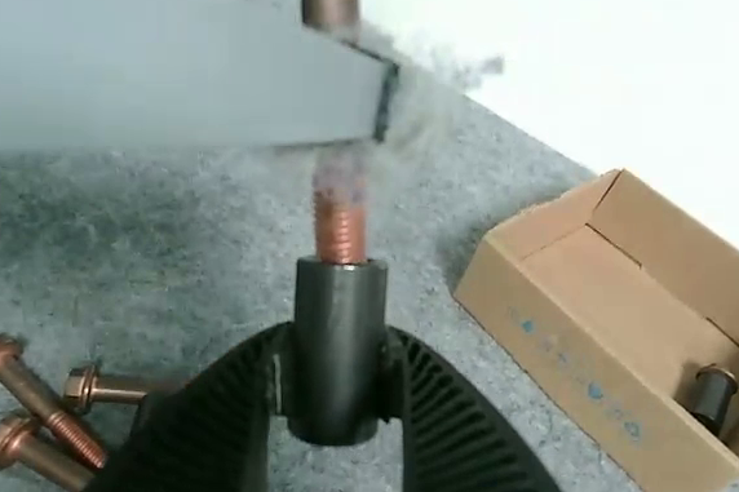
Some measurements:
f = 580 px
### Hey, how wide's the dark cylindrical metal sleeve seen at [340, 332]? Reply in plain English.
The breadth of the dark cylindrical metal sleeve seen at [340, 332] is about 0.018 meters.

### Measure longest side of the dark cylindrical metal sleeve seen at [340, 332]. Reply in plain English.
The longest side of the dark cylindrical metal sleeve seen at [340, 332] is approximately 0.035 meters.

### Pick the farther one: the dark cylindrical metal sleeve seen at [340, 332] or the cardboard box. Reply in plain English.
In terms of distance to the camera, between the dark cylindrical metal sleeve seen at [340, 332] and the cardboard box the larger belongs to the cardboard box.

### Measure how far the cardboard box seen at [613, 296] and the dark cylindrical metal sleeve seen at [340, 332] are from each other. Reply in plain English.
The cardboard box seen at [613, 296] and the dark cylindrical metal sleeve seen at [340, 332] sit about 0.303 meters from each other.

